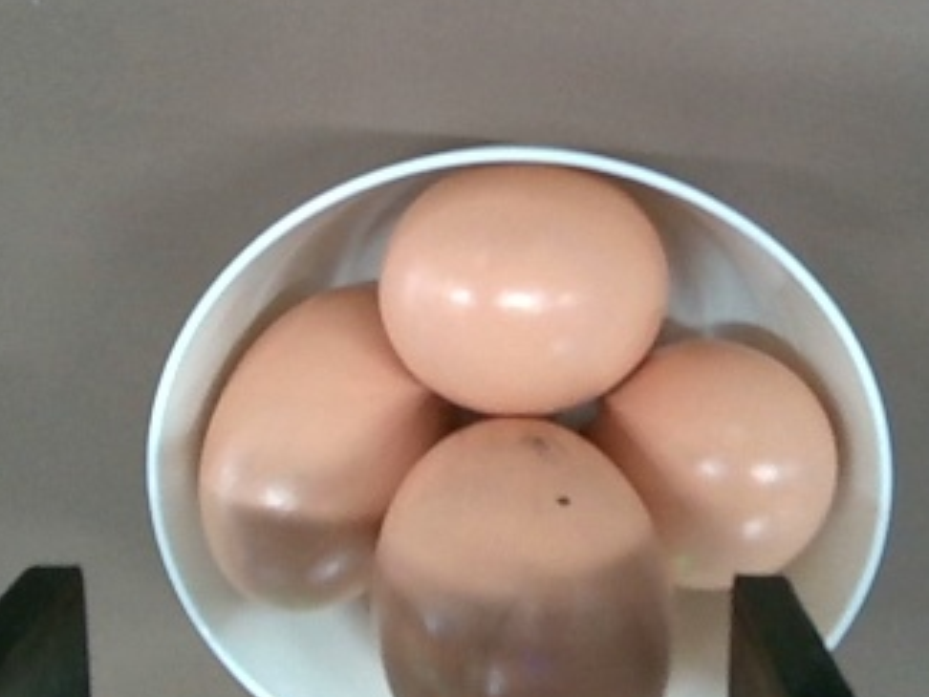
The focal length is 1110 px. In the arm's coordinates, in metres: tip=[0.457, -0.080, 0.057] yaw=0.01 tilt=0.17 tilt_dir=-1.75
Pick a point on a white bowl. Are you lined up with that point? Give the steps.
White bowl: pixel (308, 664)
Where the gripper would land: (418, 597)
Gap right in the picture ≈ -0.022 m
Gap up in the picture ≈ -0.031 m
Picture right, in the arm's axes = (cos(yaw), sin(yaw)) = (cos(0.01), sin(0.01)) = (1.000, 0.010)
Picture up, in the arm's axes = (-sin(yaw), cos(yaw)) = (-0.010, 1.000)
Move = gap right * picture right + gap up * picture up = -0.022 * (1.000, 0.010) + (-0.031) * (-0.010, 1.000) = (-0.022, -0.031) m
Target = tip + move = (0.457, -0.080) + (-0.022, -0.031) = (0.435, -0.111) m
Distance to move = sqrt((-0.022)^2 + (-0.031)^2) = 0.038 m
Lined up (within 0.02 m)? 0.038 >= 0.02, so no
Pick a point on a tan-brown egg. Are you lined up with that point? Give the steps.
Tan-brown egg: pixel (718, 431)
Where the gripper would land: (418, 597)
Gap right in the picture ≈ 0.047 m
Gap up in the picture ≈ 0.018 m
Picture right, in the arm's axes = (cos(yaw), sin(yaw)) = (cos(0.01), sin(0.01)) = (1.000, 0.010)
Picture up, in the arm's axes = (-sin(yaw), cos(yaw)) = (-0.010, 1.000)
Move = gap right * picture right + gap up * picture up = 0.047 * (1.000, 0.010) + 0.018 * (-0.010, 1.000) = (0.047, 0.018) m
Target = tip + move = (0.457, -0.080) + (0.047, 0.018) = (0.504, -0.062) m
Distance to move = sqrt(0.047^2 + 0.018^2) = 0.050 m
Lined up (within 0.02 m)? 0.050 >= 0.02, so no
